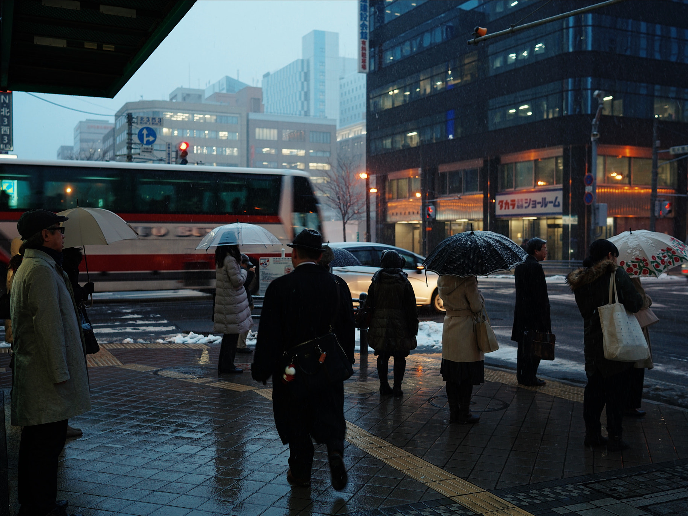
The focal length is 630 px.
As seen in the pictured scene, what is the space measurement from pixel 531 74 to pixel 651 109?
289 inches

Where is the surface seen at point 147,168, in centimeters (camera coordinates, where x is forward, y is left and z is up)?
(1742, 548, 248)

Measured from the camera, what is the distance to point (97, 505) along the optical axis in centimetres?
411

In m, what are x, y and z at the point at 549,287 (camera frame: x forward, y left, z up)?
(22.98, -7.48, -1.06)

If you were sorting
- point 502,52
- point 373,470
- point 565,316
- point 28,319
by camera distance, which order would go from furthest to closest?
point 502,52
point 565,316
point 373,470
point 28,319

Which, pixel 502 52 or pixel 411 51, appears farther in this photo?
pixel 411 51

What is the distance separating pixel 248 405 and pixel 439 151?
41.2 metres

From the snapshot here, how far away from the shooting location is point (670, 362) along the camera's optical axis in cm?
967

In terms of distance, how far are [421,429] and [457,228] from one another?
40.3 meters

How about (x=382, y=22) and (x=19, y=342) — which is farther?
(x=382, y=22)

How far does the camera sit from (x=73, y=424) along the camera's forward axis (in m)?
6.01

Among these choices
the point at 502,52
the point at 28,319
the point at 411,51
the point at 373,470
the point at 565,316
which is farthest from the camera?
the point at 411,51

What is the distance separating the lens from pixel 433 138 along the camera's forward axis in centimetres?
4683

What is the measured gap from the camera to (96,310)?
16262mm

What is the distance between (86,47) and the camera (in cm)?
625

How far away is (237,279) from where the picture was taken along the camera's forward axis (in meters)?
8.34

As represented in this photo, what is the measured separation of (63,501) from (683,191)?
43.3 meters

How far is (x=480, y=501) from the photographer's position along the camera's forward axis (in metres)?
4.23

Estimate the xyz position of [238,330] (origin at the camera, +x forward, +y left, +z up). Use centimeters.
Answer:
(830, 140, -96)

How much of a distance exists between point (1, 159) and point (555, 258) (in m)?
30.5

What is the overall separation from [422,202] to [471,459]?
1622 inches

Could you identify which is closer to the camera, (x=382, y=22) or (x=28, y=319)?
(x=28, y=319)

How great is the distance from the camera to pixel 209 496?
4.28m
